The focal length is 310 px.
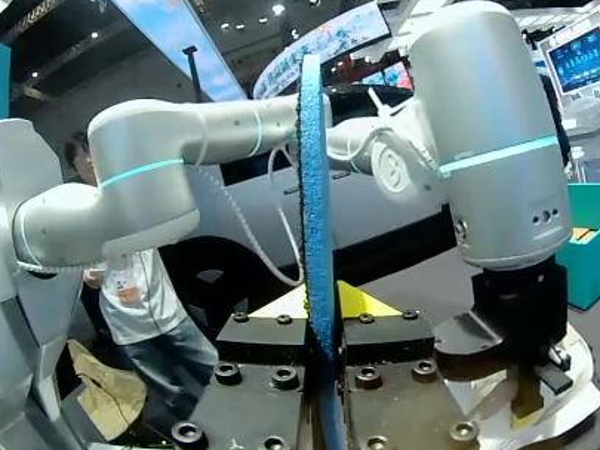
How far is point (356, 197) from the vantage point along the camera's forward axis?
264.4cm

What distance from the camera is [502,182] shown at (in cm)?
16.4

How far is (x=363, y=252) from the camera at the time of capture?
2.71m

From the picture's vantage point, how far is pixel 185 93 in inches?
226.56

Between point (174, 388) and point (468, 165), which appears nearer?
point (468, 165)

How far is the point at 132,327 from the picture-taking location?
1.19 meters

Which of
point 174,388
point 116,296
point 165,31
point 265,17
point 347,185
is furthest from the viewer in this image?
point 265,17

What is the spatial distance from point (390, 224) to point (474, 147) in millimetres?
2585

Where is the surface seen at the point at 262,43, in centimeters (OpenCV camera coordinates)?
(-85.2, -378.1, 581.3)

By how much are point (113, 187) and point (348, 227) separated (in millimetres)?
2440

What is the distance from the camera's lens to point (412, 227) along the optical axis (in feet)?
8.73

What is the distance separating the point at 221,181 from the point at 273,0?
4.73 meters

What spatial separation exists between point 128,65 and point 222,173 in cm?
480.6

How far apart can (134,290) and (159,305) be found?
127mm

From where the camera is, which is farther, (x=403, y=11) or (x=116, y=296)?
(x=403, y=11)

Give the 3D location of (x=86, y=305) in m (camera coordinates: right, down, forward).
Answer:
(-2.276, 0.965, 2.740)

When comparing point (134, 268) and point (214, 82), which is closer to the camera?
point (134, 268)

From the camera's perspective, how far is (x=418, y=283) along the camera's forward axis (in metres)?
0.87

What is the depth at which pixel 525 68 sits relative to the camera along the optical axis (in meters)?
0.15

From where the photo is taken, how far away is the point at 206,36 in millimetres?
5316

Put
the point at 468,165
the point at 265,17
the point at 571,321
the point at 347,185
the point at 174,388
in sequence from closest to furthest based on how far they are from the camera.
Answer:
the point at 468,165, the point at 571,321, the point at 174,388, the point at 347,185, the point at 265,17

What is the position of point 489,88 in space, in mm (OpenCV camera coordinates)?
(118, -81, 156)
